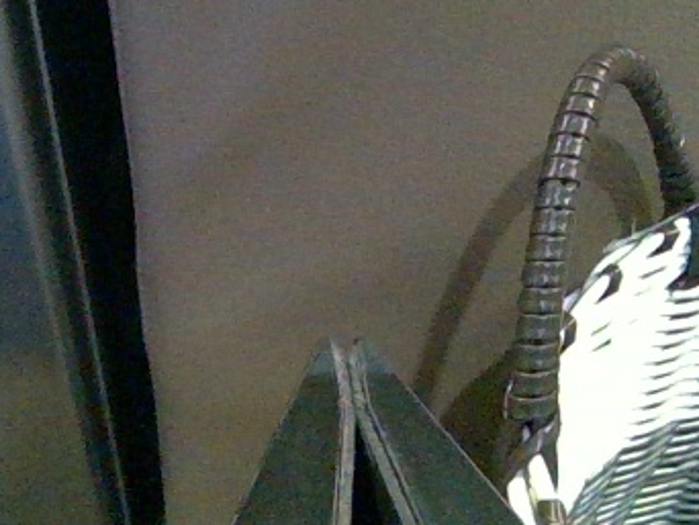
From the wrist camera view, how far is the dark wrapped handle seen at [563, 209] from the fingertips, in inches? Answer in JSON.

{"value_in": 4.7}

